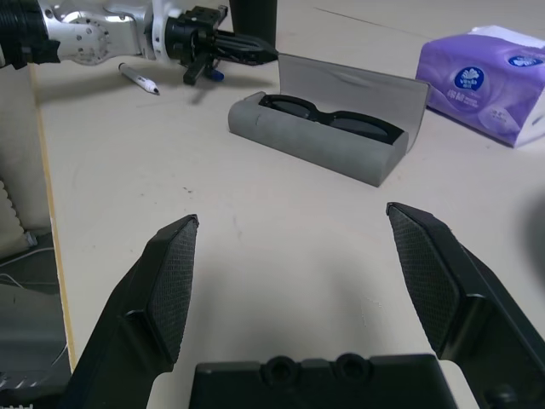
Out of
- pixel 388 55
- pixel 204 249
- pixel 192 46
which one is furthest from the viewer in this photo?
pixel 388 55

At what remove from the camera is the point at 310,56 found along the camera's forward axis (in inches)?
19.57

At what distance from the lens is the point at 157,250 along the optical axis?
99mm

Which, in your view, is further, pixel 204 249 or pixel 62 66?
pixel 62 66

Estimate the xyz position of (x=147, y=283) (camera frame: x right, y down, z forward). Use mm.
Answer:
(-31, 21, 87)

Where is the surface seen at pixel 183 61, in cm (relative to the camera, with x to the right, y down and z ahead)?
(-9.7, -16.3, 38.1)

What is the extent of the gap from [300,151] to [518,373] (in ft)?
0.816

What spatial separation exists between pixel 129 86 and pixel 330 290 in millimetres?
380

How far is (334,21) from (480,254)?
1.823 feet

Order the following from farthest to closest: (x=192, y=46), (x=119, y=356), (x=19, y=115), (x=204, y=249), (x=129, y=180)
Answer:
1. (x=19, y=115)
2. (x=192, y=46)
3. (x=129, y=180)
4. (x=204, y=249)
5. (x=119, y=356)

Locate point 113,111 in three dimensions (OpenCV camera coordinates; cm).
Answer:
(-17.9, -10.7, 38.4)

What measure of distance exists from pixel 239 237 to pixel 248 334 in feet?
0.237

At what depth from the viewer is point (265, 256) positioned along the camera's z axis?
22.4cm

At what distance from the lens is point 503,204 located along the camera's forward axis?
0.837ft

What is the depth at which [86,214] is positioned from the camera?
0.842 ft

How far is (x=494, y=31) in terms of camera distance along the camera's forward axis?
0.336m

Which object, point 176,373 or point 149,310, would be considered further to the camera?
point 176,373

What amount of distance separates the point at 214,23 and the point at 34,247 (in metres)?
1.239

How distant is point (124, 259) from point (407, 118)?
268 mm

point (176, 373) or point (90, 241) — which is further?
point (90, 241)

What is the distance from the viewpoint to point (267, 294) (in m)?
0.201

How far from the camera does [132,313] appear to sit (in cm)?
7.9

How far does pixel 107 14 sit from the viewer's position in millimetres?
353
